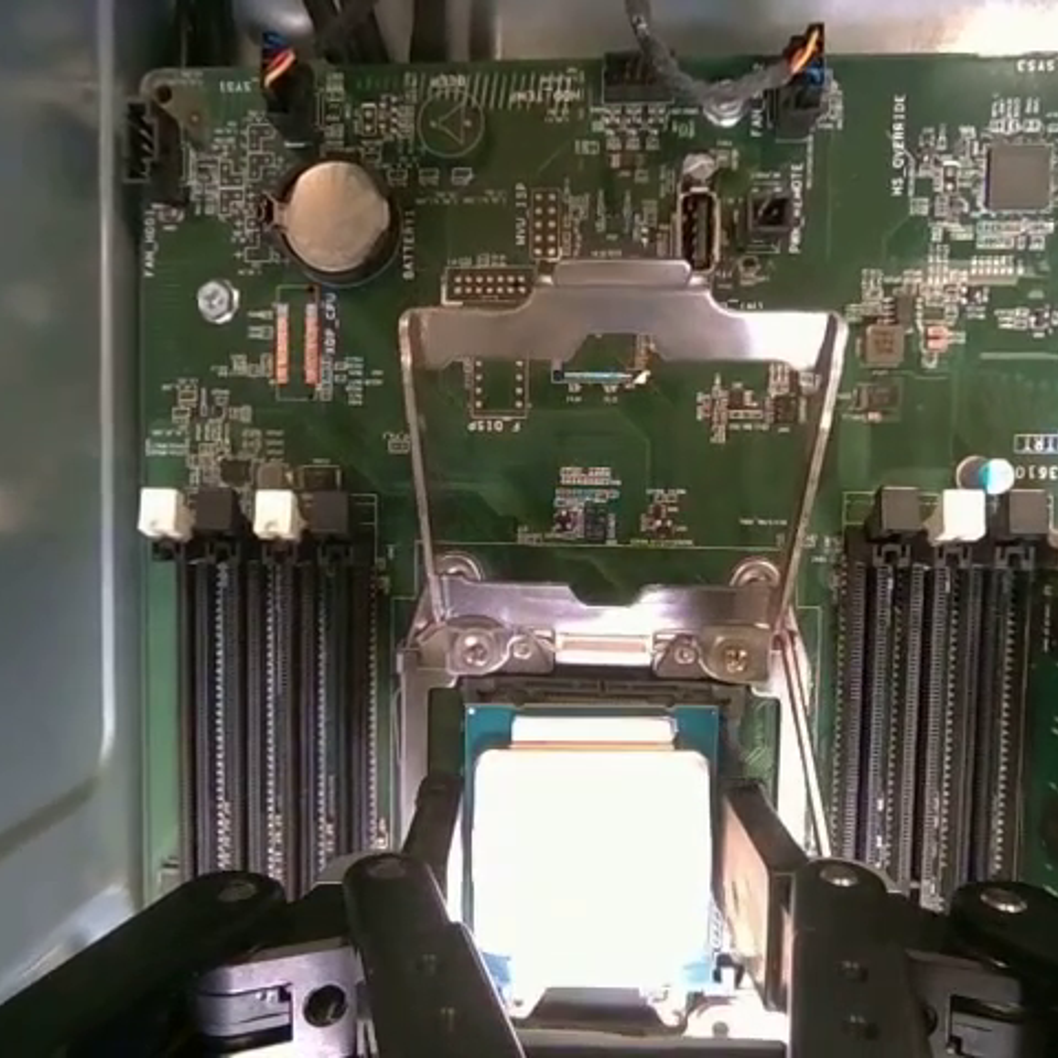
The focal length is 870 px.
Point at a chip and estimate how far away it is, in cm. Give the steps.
Location: (1017, 166)
Endpoints: (1019, 144), (1019, 210)
Size in pixels = 210 - 144 = 66 px
Physical size ≈ 1.2 cm
Depth = focal length · physical size / size in pixels = 870 · 1.2 / 66 = 15.8 cm
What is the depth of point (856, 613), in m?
0.16
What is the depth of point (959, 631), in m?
0.15
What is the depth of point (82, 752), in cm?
15.4
